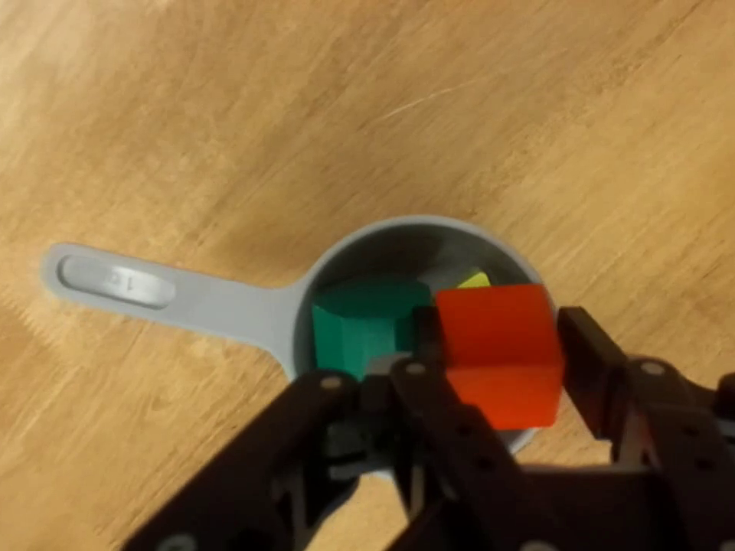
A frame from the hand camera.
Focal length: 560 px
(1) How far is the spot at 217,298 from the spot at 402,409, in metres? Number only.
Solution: 0.090
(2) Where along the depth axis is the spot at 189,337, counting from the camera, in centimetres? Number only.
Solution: 25.1
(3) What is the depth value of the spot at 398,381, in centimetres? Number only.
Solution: 12.1
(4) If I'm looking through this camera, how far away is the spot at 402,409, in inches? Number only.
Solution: 4.4
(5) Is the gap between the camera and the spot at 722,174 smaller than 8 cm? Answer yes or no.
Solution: no
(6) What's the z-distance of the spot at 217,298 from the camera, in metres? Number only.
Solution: 0.182
